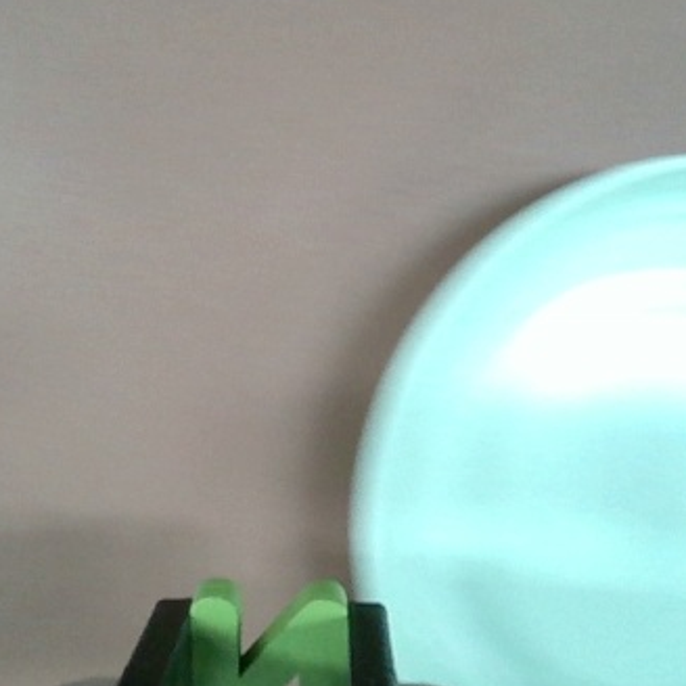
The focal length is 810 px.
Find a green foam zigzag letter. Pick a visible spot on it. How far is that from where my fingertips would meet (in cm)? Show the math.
Where the fingertips would meet: pixel (269, 672), depth: about 16.4 cm
Green foam zigzag letter: pixel (264, 678), depth: about 14.5 cm
Forward = object depth - fingertip depth = 14.5 - 16.4 = -1.9 cm
Right of the fingertips: about 0.0 cm
Down from the fingertips: about -0.6 cm
Distance = sqrt(forward^2 + right^2 + down^2) = sqrt((-1.9)^2 + 0.0^2 + (-0.6)^2) = 2.0 cm
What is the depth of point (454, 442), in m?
0.22
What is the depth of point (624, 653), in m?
0.24
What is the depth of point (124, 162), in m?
0.22
